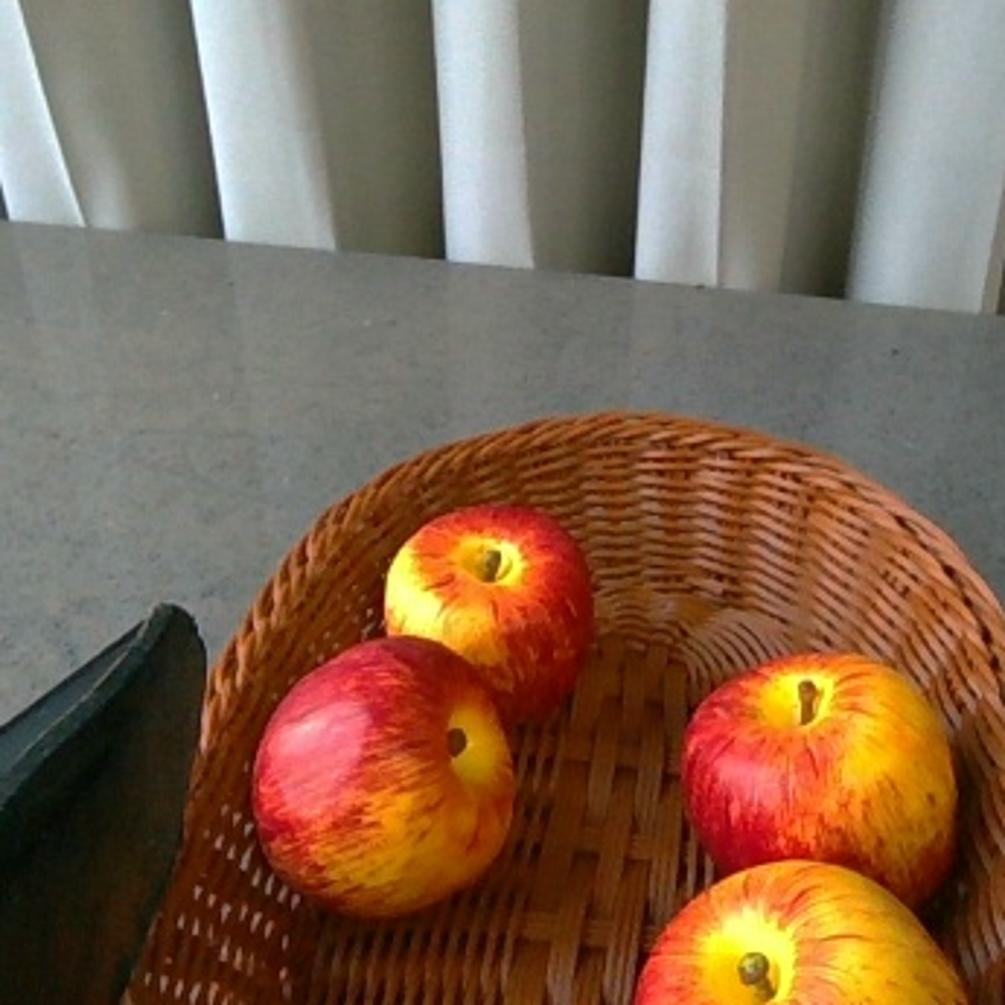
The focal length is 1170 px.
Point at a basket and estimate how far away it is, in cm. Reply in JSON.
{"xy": [738, 546], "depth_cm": 44.4}
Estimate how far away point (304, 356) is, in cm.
63.8
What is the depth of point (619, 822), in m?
0.355
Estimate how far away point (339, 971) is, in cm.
31.8
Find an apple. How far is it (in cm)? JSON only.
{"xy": [380, 758], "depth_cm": 29.3}
